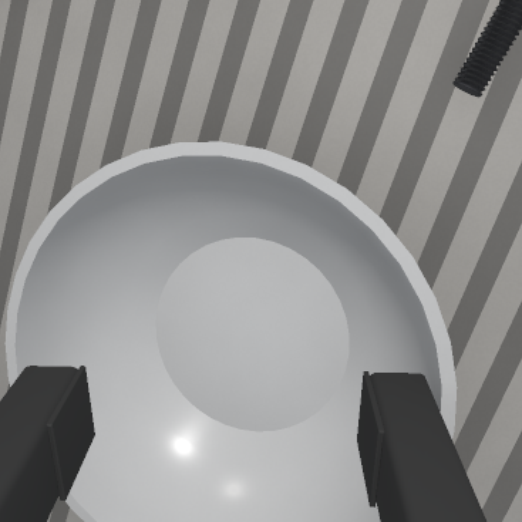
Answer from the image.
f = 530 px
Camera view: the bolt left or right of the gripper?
Measured against the claw, the bolt lies right.
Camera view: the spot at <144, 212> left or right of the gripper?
Measured against the claw, the spot at <144, 212> lies left.
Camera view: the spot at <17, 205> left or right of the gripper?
Measured against the claw, the spot at <17, 205> lies left.
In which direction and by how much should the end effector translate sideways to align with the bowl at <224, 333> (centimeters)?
The horizontal offset in the image from the tool tip to the bowl is 0.4 centimetres to the left.
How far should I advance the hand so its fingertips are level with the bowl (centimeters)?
The approach depth from the fingertips to the bowl is about 4.1 centimetres.
